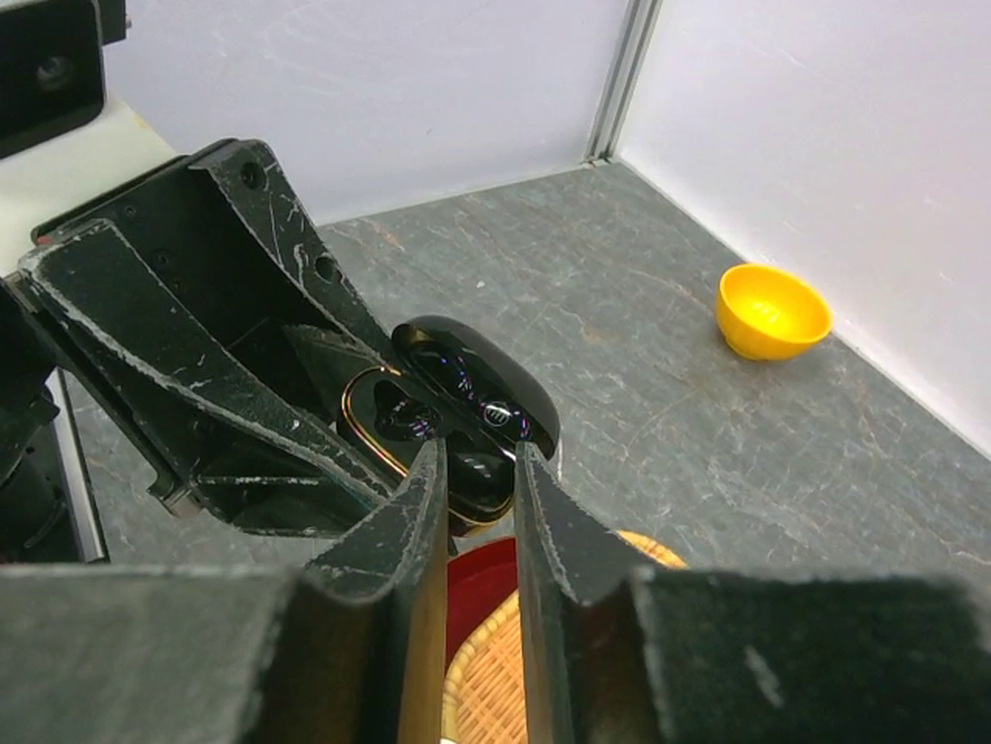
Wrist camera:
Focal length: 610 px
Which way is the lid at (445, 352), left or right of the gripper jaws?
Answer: left
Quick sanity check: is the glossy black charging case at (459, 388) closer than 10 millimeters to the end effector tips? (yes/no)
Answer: no
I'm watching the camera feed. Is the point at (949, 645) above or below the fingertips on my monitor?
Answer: below
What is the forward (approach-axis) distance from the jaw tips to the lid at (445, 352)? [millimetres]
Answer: 28 millimeters
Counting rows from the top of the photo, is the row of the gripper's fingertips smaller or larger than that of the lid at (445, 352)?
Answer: larger
